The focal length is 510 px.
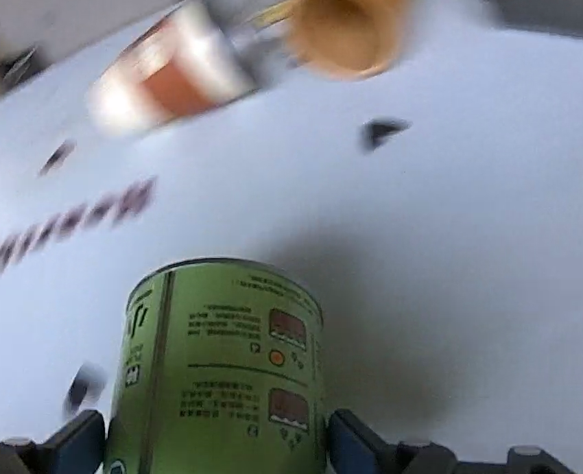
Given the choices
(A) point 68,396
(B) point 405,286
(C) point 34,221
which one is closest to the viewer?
(B) point 405,286

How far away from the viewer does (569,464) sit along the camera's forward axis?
0.132 meters

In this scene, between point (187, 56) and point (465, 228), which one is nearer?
point (465, 228)

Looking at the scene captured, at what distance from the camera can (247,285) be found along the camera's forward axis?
0.129m

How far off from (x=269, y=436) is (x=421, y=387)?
7.7 cm

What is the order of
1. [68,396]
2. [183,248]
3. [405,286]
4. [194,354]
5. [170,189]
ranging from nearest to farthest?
[194,354] < [405,286] < [68,396] < [183,248] < [170,189]

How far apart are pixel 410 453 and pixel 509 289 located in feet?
0.345

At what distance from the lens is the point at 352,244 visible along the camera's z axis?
217 mm

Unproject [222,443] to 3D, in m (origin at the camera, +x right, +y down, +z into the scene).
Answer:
(-0.014, 0.045, 0.104)

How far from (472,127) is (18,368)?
267mm

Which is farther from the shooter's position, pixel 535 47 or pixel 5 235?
pixel 5 235

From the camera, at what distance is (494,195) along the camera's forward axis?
0.206 metres

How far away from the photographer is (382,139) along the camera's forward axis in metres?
0.251

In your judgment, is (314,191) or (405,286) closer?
(405,286)

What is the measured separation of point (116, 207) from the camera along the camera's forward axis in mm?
297

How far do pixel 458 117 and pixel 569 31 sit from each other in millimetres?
101

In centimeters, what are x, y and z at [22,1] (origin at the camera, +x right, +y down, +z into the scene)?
(-140.8, -135.1, 230.9)

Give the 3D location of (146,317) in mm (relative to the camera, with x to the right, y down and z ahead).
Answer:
(-37, 21, 127)

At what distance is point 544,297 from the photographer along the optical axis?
0.562 ft

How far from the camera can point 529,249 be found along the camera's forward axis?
185mm

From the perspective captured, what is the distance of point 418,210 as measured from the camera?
0.216 metres

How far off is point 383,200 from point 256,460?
14.7 centimetres

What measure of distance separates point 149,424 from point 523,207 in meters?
0.168
